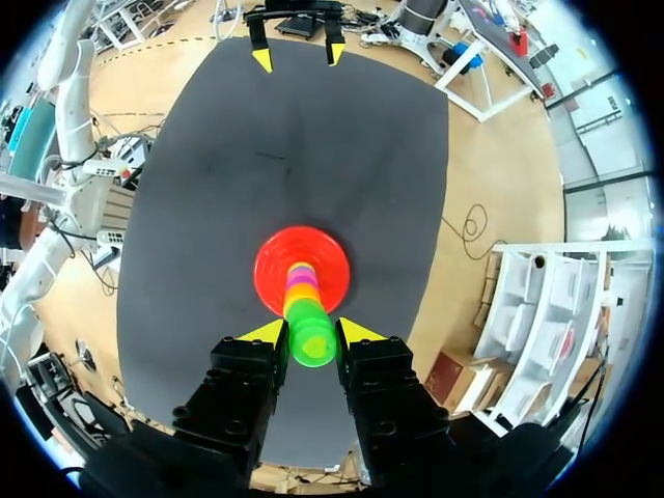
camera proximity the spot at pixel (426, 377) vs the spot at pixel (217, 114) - The spot at pixel (217, 114).
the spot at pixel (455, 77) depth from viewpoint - 1195 millimetres.
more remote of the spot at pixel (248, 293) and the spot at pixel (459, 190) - The spot at pixel (459, 190).
